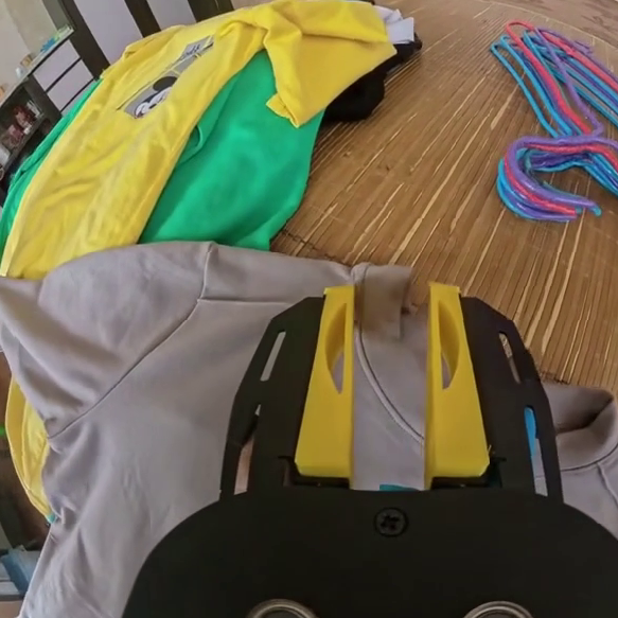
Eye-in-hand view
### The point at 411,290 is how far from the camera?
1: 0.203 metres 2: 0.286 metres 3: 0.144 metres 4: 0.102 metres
1

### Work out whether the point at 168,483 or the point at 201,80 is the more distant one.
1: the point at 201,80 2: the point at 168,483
1

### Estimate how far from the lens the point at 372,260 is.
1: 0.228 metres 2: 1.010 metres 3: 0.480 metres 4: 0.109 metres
1

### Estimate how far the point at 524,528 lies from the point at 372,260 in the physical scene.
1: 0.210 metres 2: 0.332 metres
1

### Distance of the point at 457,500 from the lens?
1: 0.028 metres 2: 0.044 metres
2

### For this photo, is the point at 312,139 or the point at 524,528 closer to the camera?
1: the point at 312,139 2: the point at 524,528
2

